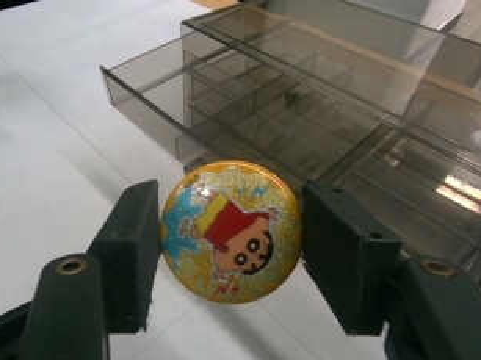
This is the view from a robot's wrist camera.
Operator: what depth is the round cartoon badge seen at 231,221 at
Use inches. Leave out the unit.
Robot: 3.4
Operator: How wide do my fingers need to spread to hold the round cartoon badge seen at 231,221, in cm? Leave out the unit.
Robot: 3.6
